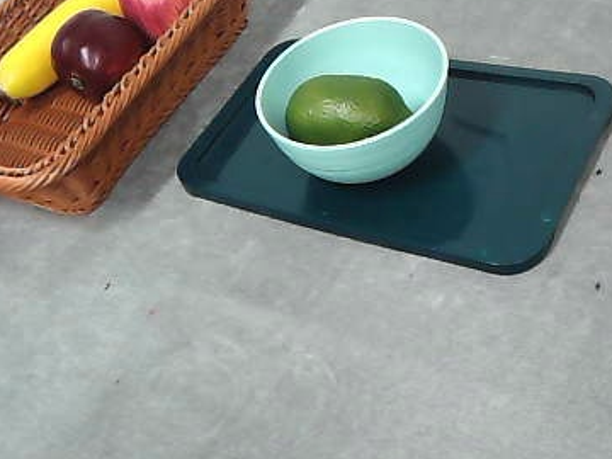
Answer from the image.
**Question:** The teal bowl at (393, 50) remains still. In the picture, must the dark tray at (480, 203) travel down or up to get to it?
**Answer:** up

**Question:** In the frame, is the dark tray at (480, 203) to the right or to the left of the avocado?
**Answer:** right

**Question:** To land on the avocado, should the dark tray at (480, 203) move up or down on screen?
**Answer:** up

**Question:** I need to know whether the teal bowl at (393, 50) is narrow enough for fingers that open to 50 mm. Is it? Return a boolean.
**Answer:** false

